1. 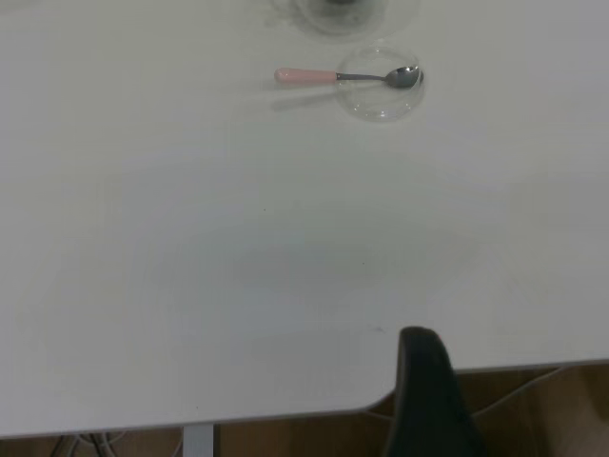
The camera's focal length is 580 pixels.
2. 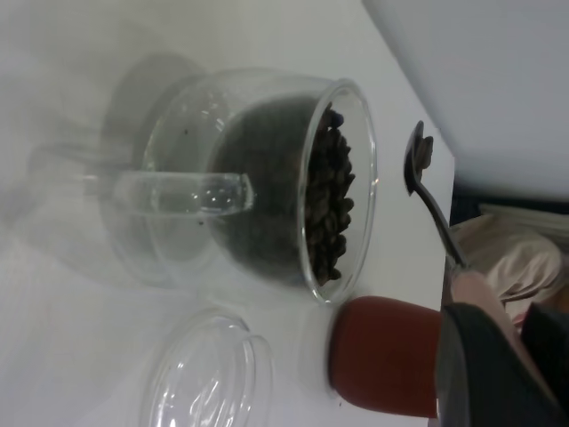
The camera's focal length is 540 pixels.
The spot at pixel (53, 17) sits 18.4 cm from the camera.
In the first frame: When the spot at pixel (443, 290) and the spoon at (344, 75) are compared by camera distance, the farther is the spoon at (344, 75).
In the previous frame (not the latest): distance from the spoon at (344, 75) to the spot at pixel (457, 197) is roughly 16.5 cm
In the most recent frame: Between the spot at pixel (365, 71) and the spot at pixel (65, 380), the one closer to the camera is the spot at pixel (65, 380).
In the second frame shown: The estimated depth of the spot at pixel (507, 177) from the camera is 102.4 cm.
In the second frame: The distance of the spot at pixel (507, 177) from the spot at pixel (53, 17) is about 96.9 cm.
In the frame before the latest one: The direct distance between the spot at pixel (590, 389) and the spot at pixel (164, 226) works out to 102.8 cm.
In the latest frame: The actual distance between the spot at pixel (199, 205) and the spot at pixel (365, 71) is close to 34.9 cm.
